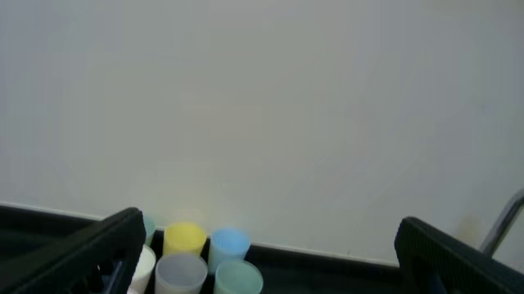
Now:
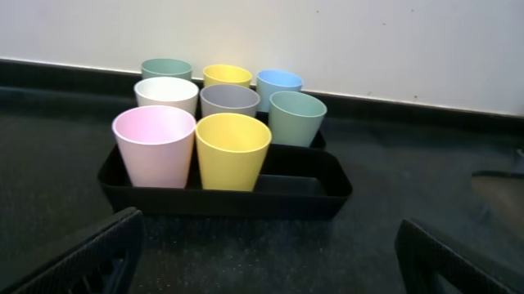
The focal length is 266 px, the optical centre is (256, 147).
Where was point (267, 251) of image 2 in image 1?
out of view
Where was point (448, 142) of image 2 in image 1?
out of view
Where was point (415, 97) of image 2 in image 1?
[349, 250]
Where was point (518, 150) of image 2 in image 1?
out of view
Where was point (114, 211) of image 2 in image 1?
out of view
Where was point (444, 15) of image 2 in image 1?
[364, 196]
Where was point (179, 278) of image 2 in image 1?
out of view
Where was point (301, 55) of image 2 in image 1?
[251, 218]
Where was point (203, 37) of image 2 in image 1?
[169, 200]
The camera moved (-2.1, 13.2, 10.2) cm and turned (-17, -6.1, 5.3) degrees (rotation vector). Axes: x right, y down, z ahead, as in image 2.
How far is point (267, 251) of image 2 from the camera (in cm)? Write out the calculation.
Same point in image 1: out of view, so can't triangulate
Estimated depth ≈ 25.4 cm
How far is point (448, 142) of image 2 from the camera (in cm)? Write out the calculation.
Same point in image 1: out of view, so can't triangulate
Estimated depth ≈ 50.2 cm
